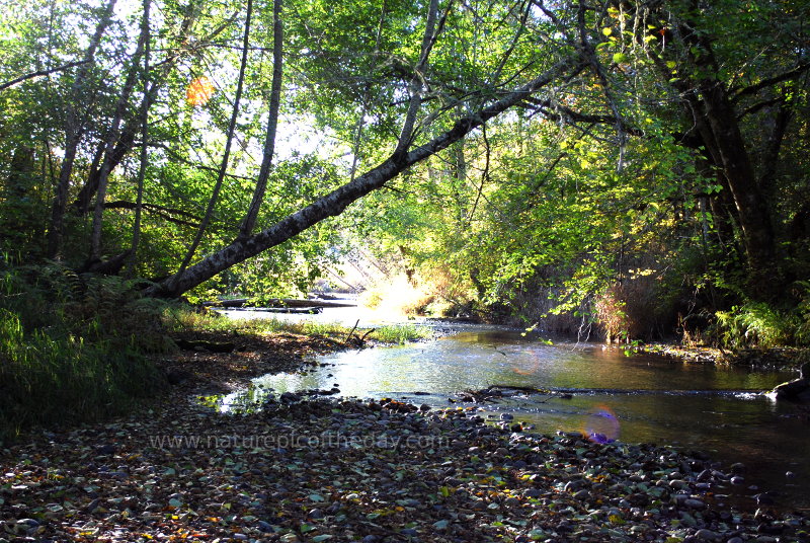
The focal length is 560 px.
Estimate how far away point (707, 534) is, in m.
4.184
